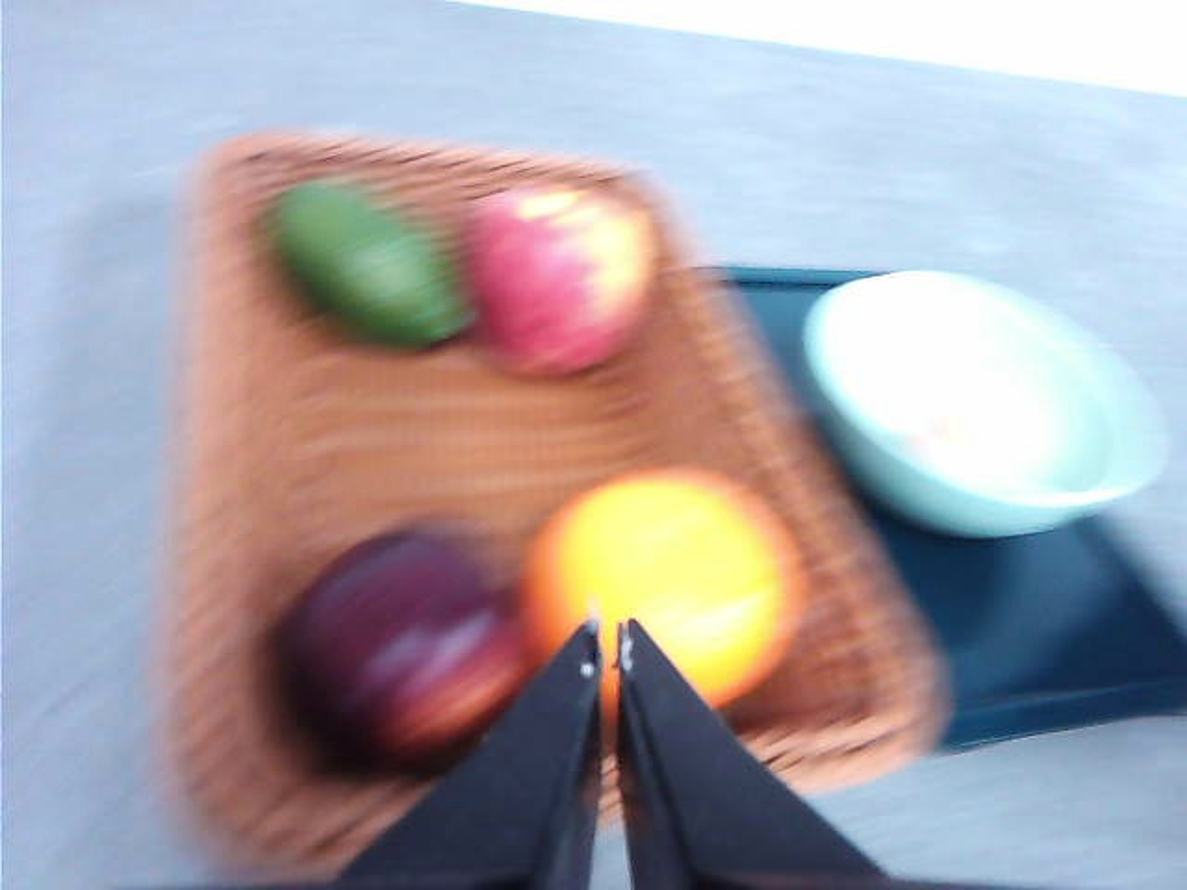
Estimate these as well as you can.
Would you mind estimating how wide the green fruit is? Tell me briefly.
Around 4.5 cm across.
What's the distance from my viewpoint to the wicker basket? Tell me briefly.
It's about 31.5 cm away.
The green fruit length? Tell me briefly.
About 8.3 cm, I think.
The red apple at <559, 260> is how far from the camera? Tell me briefly.
Estimated at 31.9 cm.
